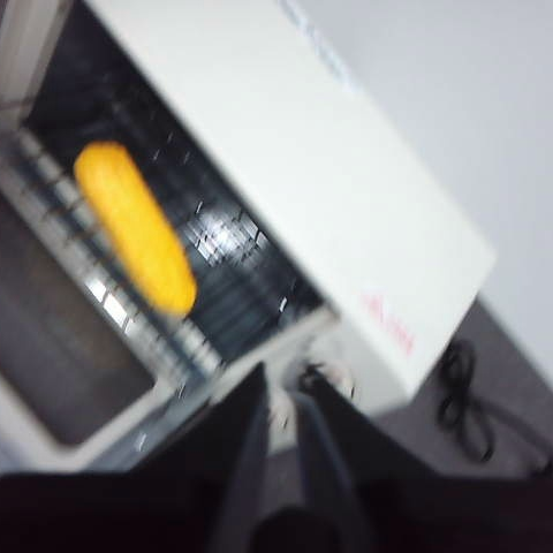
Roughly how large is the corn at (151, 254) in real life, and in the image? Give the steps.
Physical span ≈ 13.7 cm
Edge pixels: (89, 146), (187, 315)
Apparent span = √((187 - 89)² + (315 - 146)²) = 195 px
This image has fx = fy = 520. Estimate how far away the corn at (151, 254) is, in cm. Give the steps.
Distance from the camera = focal length × physical span / apparent span = 520 × 13.7 / 195 = 36.5 cm
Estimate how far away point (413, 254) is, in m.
0.376
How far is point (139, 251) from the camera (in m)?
0.362
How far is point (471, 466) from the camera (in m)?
0.621
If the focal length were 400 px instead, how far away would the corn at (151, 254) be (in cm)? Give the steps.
Distance from the camera = focal length × physical span / apparent span = 400 × 13.7 / 195 = 28.1 cm
